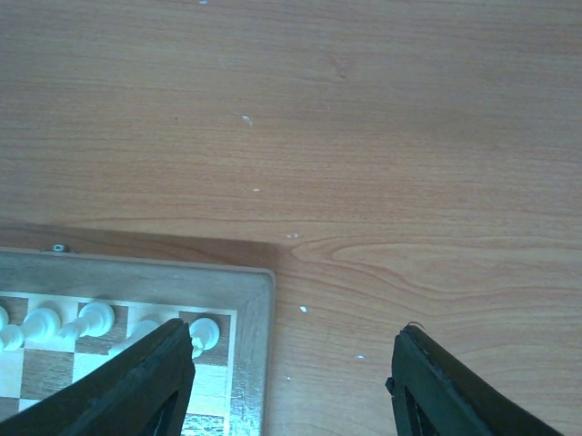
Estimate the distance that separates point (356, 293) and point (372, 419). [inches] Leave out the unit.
3.2
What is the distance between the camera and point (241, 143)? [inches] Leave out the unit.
9.2
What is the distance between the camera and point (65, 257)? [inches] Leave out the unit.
8.3
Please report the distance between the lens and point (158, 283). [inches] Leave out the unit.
8.2
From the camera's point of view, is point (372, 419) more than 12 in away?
no
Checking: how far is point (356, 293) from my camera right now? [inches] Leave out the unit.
9.0
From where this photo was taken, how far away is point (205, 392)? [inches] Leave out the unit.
8.1
